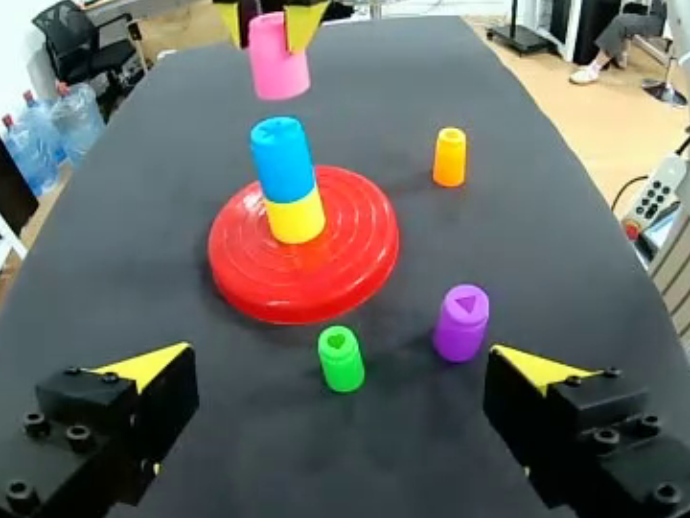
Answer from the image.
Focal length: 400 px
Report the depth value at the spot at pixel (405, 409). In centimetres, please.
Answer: From the lens, the spot at pixel (405, 409) is about 26.4 cm away.
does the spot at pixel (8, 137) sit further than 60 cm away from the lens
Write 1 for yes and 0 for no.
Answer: 1
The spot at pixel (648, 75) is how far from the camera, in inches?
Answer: In camera coordinates, the spot at pixel (648, 75) has a depth of 75.8 in.
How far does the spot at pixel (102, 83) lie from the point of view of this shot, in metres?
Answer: Looking through the camera, the spot at pixel (102, 83) is about 1.973 m away.
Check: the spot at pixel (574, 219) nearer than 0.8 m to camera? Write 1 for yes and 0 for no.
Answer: 1
